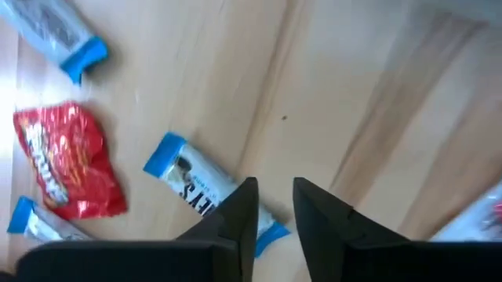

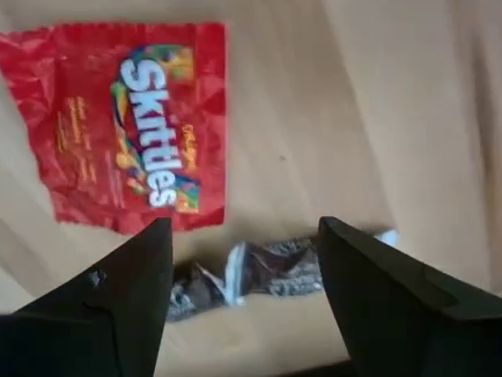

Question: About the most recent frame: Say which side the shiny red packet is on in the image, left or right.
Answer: left

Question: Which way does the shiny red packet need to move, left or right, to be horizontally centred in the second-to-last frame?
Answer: right

